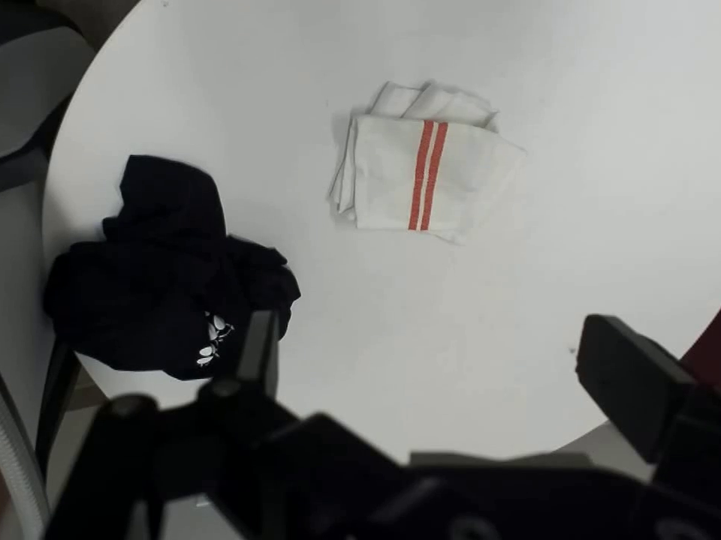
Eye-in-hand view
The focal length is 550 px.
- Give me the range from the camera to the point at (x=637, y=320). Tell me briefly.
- 32.1 in.
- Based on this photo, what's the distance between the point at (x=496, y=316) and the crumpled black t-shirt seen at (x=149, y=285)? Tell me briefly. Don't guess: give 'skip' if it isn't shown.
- About 18.2 in, straight-line.
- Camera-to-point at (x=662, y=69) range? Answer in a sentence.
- It's 24.0 in away.
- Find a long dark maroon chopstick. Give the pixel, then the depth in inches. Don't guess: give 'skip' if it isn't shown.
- skip
